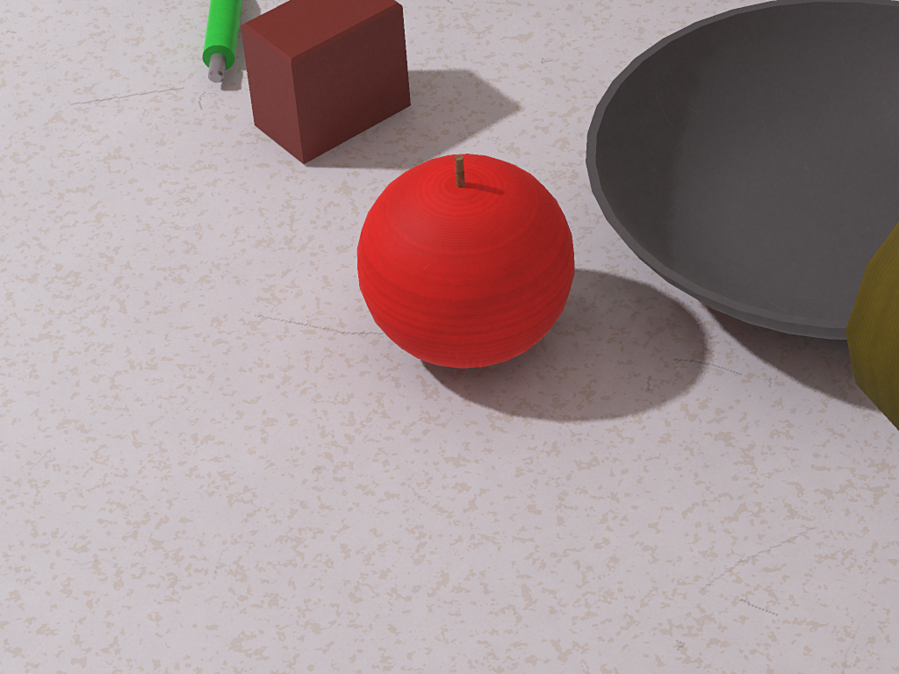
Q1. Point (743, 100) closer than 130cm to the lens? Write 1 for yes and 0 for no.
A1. 1

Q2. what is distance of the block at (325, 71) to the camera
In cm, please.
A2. 77.2cm

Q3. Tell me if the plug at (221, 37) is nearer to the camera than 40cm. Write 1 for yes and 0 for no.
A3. 0

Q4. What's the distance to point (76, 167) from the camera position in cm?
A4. 79.6cm

